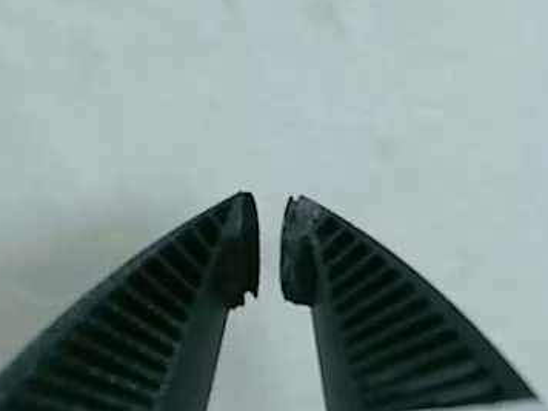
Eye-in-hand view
> Quick one: depth of the spot at pixel column 22, row 364? No need to be exact.
94 mm
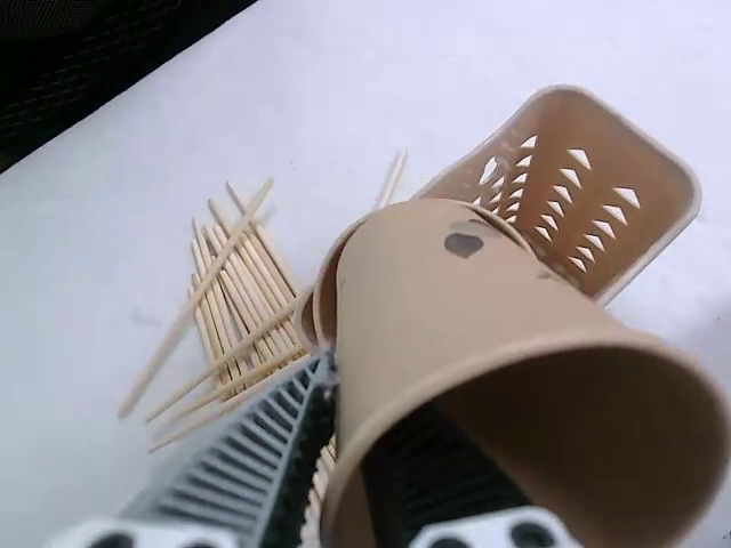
> Quick one: depth of the spot at pixel column 128, row 202? No need to be exact.
372 mm
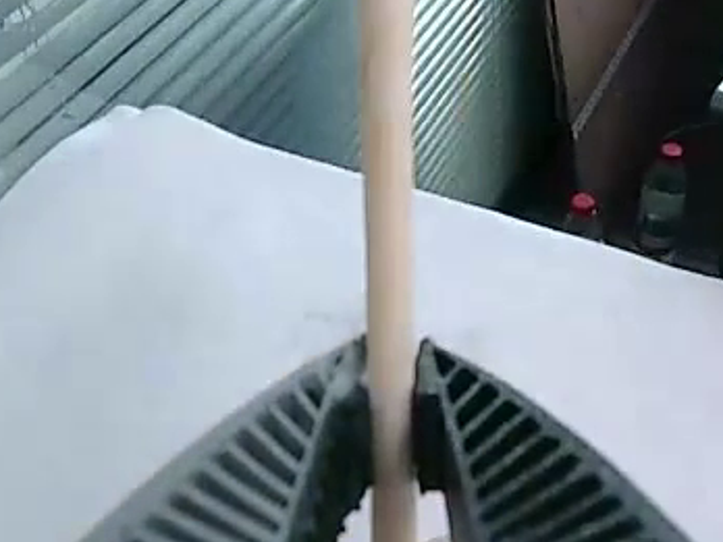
> Quick one: depth of the spot at pixel column 640, row 140? No need to be exact.
1431 mm
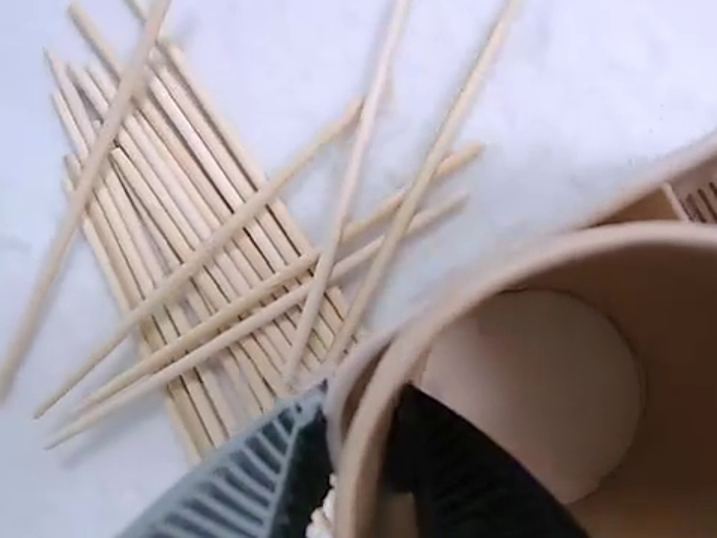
> Quick one: depth of the spot at pixel column 48, row 176? No need to be exact.
265 mm
